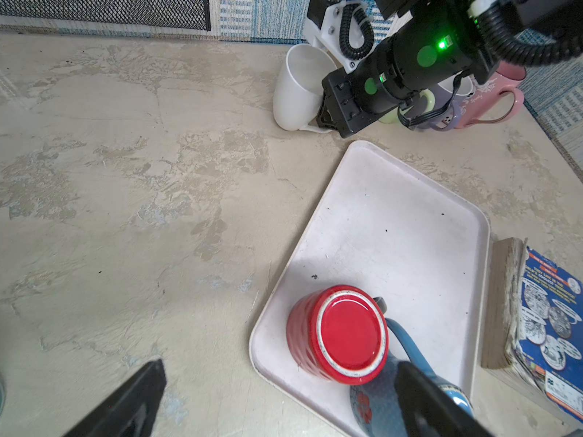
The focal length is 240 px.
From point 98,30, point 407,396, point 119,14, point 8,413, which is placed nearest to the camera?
point 407,396

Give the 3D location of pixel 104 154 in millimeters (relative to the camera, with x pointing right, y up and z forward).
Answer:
(-273, 87, 341)

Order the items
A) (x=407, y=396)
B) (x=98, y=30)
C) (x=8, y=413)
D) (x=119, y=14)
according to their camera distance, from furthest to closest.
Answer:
(x=98, y=30) → (x=119, y=14) → (x=8, y=413) → (x=407, y=396)

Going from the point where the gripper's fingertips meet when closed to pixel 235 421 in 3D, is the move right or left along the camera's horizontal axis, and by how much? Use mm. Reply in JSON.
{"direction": "left", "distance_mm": 54}

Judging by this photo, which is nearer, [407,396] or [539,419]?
[407,396]

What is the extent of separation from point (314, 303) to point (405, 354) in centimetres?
16.9

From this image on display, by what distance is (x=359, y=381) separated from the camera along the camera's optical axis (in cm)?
22.5

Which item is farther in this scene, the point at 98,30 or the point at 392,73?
the point at 98,30

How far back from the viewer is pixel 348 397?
29.4 centimetres

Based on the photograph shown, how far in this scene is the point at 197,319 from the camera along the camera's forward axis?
289 mm

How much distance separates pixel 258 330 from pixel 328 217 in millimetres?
179

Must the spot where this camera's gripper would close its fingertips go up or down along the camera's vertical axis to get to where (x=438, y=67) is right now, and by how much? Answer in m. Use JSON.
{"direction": "up", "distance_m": 0.162}

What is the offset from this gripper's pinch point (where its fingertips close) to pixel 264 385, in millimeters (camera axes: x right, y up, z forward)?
(-26, -128, 185)

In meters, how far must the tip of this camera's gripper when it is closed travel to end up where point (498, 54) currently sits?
0.215

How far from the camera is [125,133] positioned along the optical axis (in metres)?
0.361

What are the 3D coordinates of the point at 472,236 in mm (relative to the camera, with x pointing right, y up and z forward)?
(303, -27, 428)

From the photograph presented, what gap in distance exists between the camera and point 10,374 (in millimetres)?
233

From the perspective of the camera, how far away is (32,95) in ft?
1.152

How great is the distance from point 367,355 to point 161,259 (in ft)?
0.838

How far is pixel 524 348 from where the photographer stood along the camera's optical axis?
0.337 m

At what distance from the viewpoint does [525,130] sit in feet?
1.934

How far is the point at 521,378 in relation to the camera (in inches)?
12.42

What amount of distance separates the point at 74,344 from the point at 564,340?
2.007 feet

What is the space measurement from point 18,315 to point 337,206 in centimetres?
40.7

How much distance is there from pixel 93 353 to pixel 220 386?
0.139 meters

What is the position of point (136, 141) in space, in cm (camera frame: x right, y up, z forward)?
(-23.7, 11.0, 36.0)

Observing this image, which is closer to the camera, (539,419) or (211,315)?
(211,315)
